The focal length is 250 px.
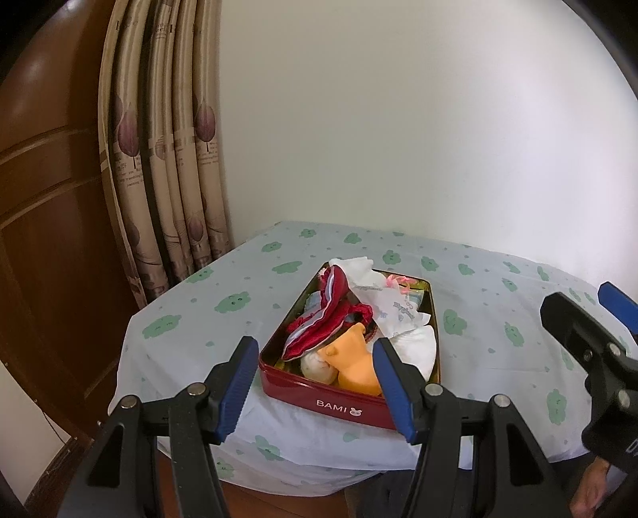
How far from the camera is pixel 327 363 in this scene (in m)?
0.233

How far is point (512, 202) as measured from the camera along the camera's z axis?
1.584 ft

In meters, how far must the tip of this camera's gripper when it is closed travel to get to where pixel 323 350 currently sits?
0.103

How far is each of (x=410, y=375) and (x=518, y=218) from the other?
0.696 m

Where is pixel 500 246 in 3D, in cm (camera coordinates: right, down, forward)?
(53.3, -7.9, 54.9)

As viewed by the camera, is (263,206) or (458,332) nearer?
(458,332)

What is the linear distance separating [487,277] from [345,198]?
0.448 m

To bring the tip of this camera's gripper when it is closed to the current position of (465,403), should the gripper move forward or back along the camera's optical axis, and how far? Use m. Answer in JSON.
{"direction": "back", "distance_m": 0.063}

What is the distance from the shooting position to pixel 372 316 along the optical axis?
262mm

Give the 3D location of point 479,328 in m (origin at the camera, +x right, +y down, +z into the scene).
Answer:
(0.268, 0.090, 0.326)

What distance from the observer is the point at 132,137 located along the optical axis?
0.458 m

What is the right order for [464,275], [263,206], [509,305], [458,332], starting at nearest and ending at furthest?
[458,332]
[509,305]
[464,275]
[263,206]

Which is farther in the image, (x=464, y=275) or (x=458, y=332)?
(x=464, y=275)

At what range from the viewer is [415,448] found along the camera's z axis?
0.561 ft

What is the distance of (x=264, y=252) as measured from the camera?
1.804ft

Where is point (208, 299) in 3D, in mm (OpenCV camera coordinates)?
(-176, 42, 376)

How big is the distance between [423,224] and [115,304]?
1.003 m

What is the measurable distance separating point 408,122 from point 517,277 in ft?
1.603

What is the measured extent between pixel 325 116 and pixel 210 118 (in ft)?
1.395

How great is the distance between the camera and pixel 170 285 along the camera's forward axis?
28.43 inches

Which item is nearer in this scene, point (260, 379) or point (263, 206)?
point (260, 379)

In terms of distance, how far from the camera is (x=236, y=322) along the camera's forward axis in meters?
0.331

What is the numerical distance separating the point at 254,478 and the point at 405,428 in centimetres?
34.0

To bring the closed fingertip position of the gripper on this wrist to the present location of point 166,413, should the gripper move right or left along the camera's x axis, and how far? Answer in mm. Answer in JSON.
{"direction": "left", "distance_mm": 50}

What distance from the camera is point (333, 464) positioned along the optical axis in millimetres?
183

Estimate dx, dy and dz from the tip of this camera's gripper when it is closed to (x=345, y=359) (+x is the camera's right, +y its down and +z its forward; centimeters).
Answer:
(2.8, 4.3, 8.2)

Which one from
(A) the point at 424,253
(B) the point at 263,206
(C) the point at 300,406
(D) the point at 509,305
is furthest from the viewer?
(B) the point at 263,206
